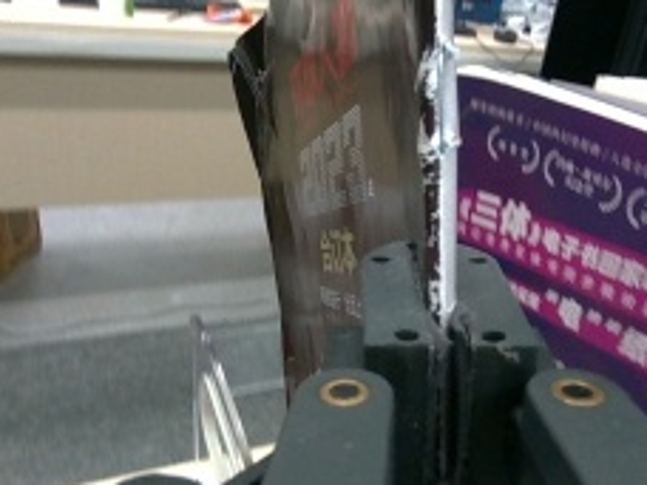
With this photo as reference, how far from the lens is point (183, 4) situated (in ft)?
5.263

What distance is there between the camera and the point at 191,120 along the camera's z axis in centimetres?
144.8

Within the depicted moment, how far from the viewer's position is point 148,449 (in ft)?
4.181

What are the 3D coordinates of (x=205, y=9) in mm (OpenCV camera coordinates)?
(-288, -577, 1558)

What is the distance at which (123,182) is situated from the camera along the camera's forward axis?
1.475 m

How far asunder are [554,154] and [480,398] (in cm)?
19.3

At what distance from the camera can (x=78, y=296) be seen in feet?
5.688

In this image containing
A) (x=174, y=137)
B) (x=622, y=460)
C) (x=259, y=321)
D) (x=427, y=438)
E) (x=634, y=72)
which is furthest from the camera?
(x=259, y=321)

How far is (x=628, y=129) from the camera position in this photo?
21.6 centimetres

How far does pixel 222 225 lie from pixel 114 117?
2.736 ft

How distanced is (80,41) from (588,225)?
126.3cm

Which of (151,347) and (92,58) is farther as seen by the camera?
(151,347)

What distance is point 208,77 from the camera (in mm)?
1412

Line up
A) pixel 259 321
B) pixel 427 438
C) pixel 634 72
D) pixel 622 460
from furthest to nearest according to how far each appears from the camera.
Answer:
pixel 259 321 > pixel 634 72 > pixel 427 438 > pixel 622 460

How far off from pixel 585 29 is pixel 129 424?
1305mm

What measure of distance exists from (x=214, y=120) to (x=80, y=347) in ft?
2.097

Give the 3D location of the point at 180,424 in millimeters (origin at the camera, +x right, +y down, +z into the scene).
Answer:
(-304, 389, 1342)

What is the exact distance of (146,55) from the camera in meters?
1.332

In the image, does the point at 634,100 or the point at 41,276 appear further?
the point at 41,276

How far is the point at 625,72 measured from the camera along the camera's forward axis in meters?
1.309

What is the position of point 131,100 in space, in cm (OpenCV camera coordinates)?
(-41.5, -31.0, 138.6)

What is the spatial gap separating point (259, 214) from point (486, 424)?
223.1 cm

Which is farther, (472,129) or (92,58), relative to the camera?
(92,58)
